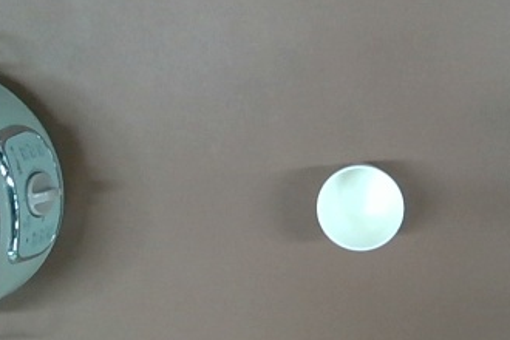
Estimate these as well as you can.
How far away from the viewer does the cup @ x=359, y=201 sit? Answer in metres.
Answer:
The camera is separated from the cup @ x=359, y=201 by 0.532m.
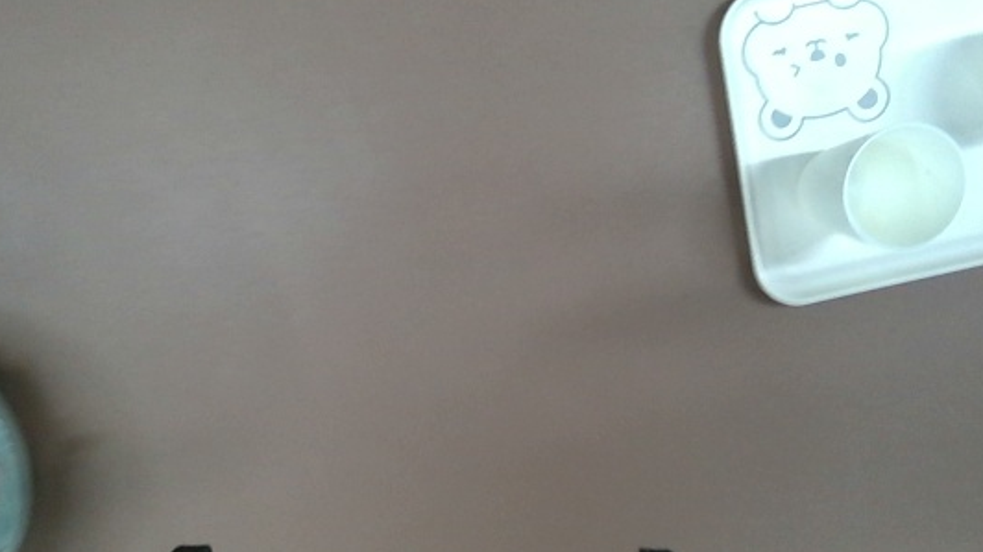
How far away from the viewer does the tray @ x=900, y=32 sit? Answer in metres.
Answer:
The camera is separated from the tray @ x=900, y=32 by 0.492m.
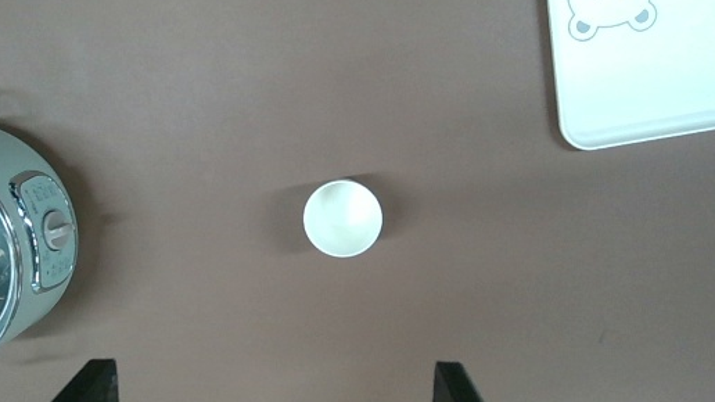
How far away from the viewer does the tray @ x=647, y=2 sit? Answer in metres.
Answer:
The camera is separated from the tray @ x=647, y=2 by 0.563m.
